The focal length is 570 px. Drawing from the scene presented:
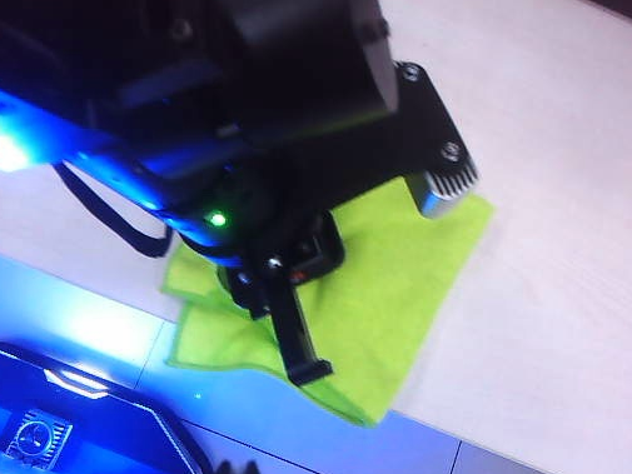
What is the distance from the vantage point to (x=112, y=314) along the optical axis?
1.011 m

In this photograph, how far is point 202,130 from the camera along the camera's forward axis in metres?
0.168

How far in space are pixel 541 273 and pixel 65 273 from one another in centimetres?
30.2

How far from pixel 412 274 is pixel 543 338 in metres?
0.106

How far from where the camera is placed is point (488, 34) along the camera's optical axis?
409 mm

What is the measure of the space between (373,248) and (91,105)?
22.5 centimetres

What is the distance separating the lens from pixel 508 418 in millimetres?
360

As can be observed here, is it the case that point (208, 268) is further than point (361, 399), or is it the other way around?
point (208, 268)

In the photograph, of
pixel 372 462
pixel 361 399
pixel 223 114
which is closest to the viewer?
pixel 223 114

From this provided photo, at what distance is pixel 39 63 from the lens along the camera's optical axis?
129 millimetres

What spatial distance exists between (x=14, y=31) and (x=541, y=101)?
1.188 ft

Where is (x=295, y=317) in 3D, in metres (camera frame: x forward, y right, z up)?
(0.247, -0.009, -0.035)

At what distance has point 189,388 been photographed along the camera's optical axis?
102.3cm

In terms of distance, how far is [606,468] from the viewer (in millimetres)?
362

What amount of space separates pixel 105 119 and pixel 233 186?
0.072m

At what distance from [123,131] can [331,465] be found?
985 millimetres

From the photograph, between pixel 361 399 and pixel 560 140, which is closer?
pixel 361 399

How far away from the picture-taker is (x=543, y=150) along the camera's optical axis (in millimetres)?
398

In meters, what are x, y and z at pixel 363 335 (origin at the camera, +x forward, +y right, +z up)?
(0.323, 0.027, -0.056)

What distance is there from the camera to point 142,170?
7.19 inches

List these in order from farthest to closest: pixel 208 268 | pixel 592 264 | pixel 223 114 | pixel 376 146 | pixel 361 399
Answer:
1. pixel 592 264
2. pixel 208 268
3. pixel 361 399
4. pixel 376 146
5. pixel 223 114

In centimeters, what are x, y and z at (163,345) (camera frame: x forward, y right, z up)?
(102.0, -27.7, -19.8)

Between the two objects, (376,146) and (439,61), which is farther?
(439,61)
